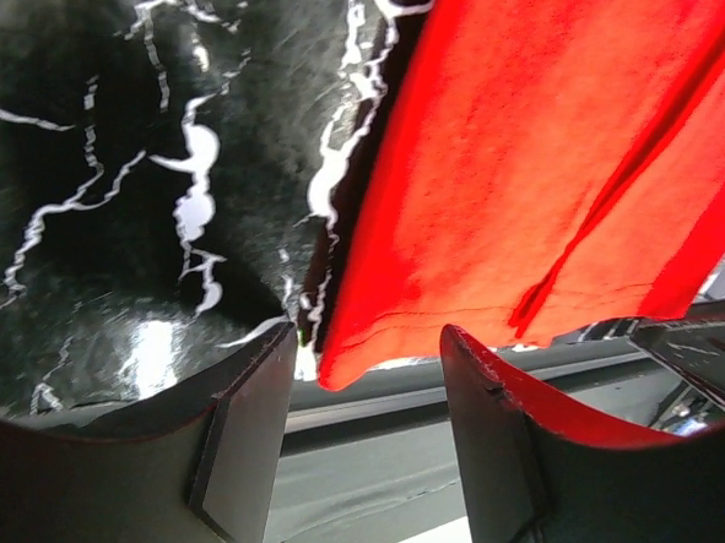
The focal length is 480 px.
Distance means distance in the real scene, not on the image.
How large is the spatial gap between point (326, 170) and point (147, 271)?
51mm

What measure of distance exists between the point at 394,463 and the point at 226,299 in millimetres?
147

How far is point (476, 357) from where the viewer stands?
11.2 cm

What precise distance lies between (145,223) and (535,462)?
0.094 meters

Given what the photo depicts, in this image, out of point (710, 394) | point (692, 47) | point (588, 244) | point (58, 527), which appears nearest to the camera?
point (58, 527)

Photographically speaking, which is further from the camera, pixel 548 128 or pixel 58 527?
pixel 548 128

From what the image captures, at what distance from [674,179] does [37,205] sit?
0.212m

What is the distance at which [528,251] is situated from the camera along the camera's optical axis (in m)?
0.169

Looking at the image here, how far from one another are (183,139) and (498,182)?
0.091m

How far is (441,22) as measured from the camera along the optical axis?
10.7 cm

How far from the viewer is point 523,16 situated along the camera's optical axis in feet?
0.386

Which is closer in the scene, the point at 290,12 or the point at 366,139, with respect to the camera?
the point at 290,12

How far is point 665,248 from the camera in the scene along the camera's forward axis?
0.218m

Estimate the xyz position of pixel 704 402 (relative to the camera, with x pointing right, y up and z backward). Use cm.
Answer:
(31.5, -12.1, -42.9)

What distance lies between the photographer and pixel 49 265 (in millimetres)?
105

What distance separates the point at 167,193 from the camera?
10.8 centimetres

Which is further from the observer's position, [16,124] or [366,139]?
[366,139]

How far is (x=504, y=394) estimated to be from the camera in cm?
9.0

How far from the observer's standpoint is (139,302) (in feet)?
0.398

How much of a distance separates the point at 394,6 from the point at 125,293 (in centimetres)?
9.3

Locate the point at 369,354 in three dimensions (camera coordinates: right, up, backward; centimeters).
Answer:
(0.3, -2.9, -16.5)

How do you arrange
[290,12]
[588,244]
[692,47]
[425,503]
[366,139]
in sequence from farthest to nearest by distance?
[425,503] > [588,244] > [692,47] > [366,139] > [290,12]

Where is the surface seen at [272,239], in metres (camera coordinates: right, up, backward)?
(-0.024, 0.009, -0.129)
